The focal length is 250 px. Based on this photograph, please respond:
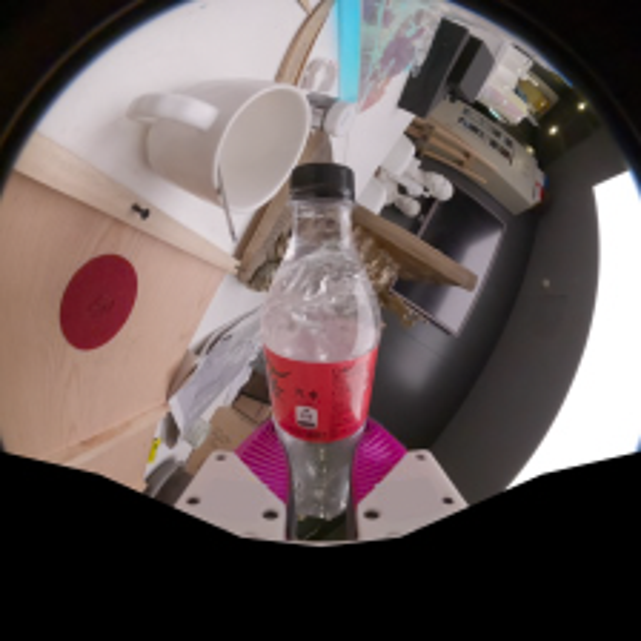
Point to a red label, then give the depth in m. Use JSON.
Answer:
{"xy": [316, 379], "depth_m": 0.089}

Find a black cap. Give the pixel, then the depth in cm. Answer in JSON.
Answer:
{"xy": [327, 184], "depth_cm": 8.2}

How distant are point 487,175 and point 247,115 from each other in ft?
9.574

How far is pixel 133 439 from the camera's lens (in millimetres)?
275

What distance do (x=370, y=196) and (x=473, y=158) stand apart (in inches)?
64.70

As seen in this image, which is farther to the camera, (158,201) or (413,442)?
(413,442)

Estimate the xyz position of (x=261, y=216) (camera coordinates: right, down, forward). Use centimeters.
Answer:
(-8.5, -14.5, 32.4)

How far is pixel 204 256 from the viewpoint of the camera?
0.242 metres

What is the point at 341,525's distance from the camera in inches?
110.34

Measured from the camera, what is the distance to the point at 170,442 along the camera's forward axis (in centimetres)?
42.7

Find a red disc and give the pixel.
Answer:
(104, 299)

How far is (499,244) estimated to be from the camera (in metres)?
2.150

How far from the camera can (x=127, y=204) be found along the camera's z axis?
4.25 inches

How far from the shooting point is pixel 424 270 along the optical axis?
1.635 ft

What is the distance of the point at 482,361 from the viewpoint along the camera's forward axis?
236.3 cm

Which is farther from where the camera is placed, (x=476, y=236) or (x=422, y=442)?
(x=422, y=442)

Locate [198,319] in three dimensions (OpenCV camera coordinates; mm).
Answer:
(-184, 0, 342)

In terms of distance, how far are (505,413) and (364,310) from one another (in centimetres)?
254.0

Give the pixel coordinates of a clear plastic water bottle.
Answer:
(319, 339)

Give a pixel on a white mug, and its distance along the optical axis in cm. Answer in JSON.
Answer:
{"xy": [264, 138], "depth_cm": 14.6}

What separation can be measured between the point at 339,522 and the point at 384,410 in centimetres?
216.5

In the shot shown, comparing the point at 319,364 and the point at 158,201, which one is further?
the point at 158,201
